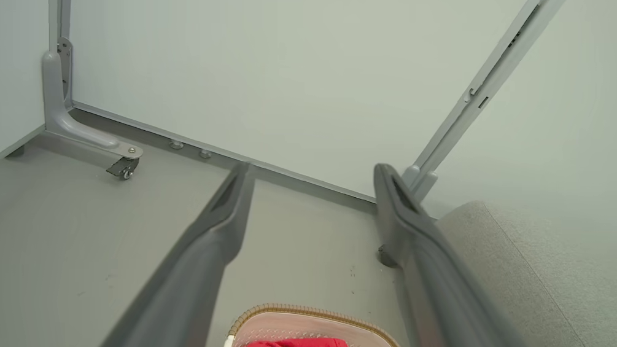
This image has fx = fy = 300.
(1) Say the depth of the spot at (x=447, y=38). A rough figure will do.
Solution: Around 0.69 meters
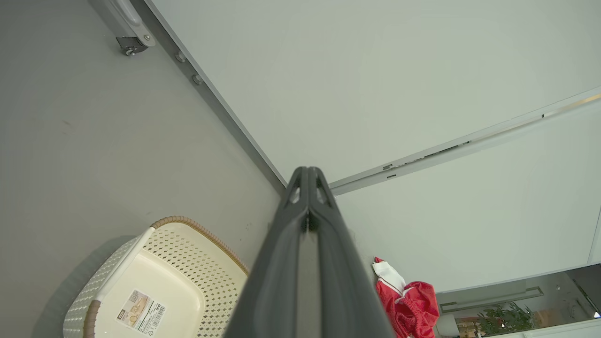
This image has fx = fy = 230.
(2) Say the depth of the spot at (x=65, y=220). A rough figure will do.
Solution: Around 0.38 meters
